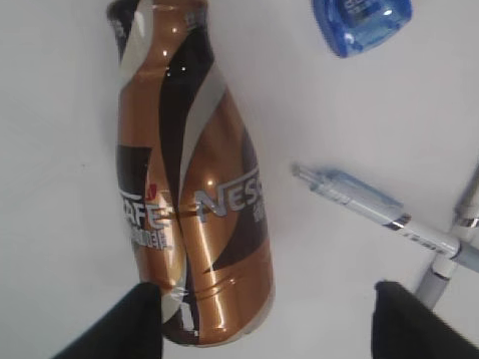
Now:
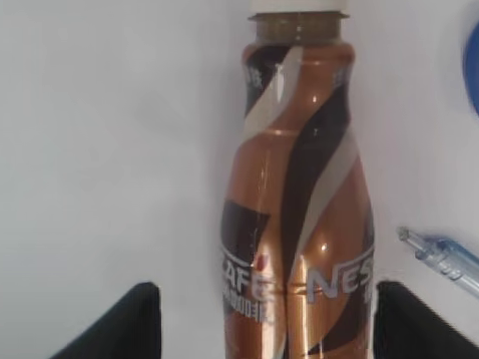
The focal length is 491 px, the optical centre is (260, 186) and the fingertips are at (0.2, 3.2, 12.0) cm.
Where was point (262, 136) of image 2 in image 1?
[134, 80]
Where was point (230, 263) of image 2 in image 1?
[128, 201]
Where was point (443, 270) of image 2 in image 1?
[334, 196]
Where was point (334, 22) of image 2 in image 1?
out of view
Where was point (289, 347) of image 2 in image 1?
[190, 267]
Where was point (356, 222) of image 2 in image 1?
[232, 146]
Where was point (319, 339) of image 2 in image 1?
[217, 255]
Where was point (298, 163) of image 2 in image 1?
[169, 97]
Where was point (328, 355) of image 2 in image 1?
[229, 269]
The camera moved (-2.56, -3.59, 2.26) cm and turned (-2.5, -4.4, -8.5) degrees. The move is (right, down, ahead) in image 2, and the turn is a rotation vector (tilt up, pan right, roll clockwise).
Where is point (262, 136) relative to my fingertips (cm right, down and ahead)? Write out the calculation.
In image 1: (134, 80)
Lens distortion: small
Corrected for the turn = (134, 80) rotated by (2.5, 4.4, 8.5) degrees = (191, 45)
Parallax in y = 45 - 136 = -91 px
Pixels from centre = 45 - 186 = -141 px
Depth = (focal length * move down - pixels from centre * move ahead) / parallax = (491 * (-3.59) - (-141) * 2.26) / (-91) = (-1762.69 - (-318.66)) / (-91) = -1444.03 / (-91) = 15.9 cm
Right of the camera = (x - centre x) * depth / focal length = (262 - 260) * 15.9 / 491 = 0.1 cm
Down from the camera = (y - centre y) * depth / focal length = (136 - 186) * 15.9 / 491 = -1.6 cm
From the fingertips = (right, down, depth) - fingertips = (0.1, -1.6, 15.9) - (0.2, 3.2, 12.0) = (-0.1, -4.8, 3.9) cm
Is that point where the fingertips would close? no
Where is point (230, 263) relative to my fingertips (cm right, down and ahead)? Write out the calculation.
In image 1: (128, 201)
Lens distortion: small
Corrected for the turn = (128, 201) rotated by (2.5, 4.4, 8.5) degrees = (168, 163)
Parallax in y = 163 - 263 = -100 px
Pixels from centre = 163 - 186 = -23 px
Depth = (focal length * move down - pixels from centre * move ahead) / parallax = (491 * (-3.59) - (-23) * 2.26) / (-100) = (-1762.69 - (-51.98)) / (-100) = -1710.71 / (-100) = 17.1 cm
Right of the camera = (x - centre x) * depth / focal length = (230 - 260) * 17.1 / 491 = -1.0 cm
Down from the camera = (y - centre y) * depth / focal length = (263 - 186) * 17.1 / 491 = 2.7 cm
From the fingertips = (right, down, depth) - fingertips = (-1.0, 2.7, 17.1) - (0.2, 3.2, 12.0) = (-1.2, -0.5, 5.1) cm
Is that point where the fingertips would close? no
